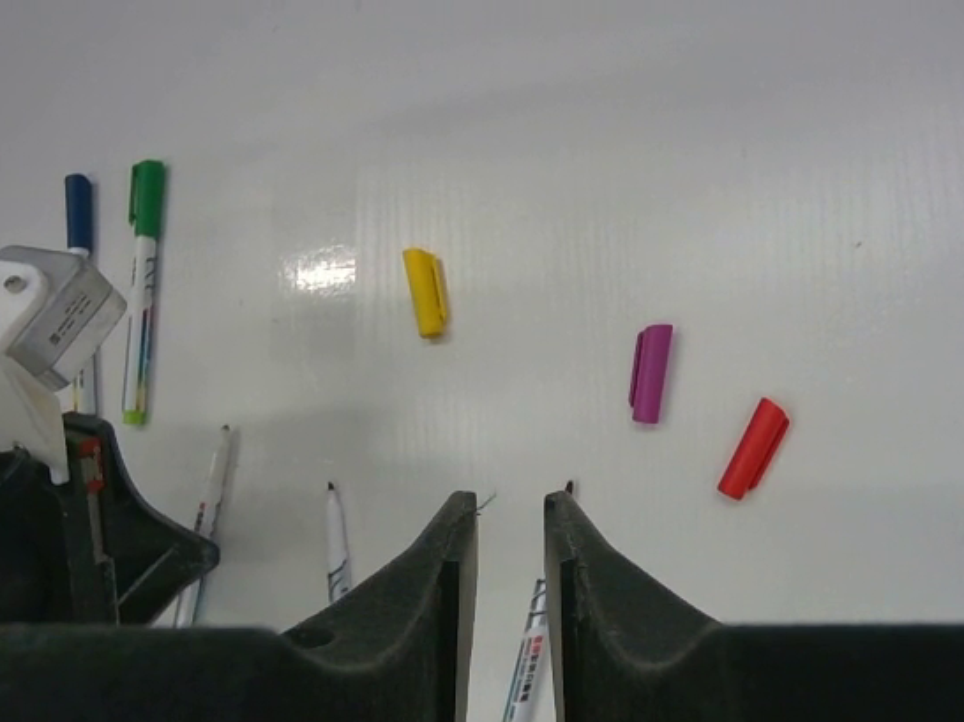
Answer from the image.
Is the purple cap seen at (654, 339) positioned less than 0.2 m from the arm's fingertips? yes
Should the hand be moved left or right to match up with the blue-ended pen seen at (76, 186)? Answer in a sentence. I'd say left.
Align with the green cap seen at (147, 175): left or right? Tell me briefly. Left, I think.
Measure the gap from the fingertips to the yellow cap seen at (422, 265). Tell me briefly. About 0.199 m straight-line.
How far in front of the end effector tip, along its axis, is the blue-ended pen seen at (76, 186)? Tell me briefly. 0.263 m along the approach axis.
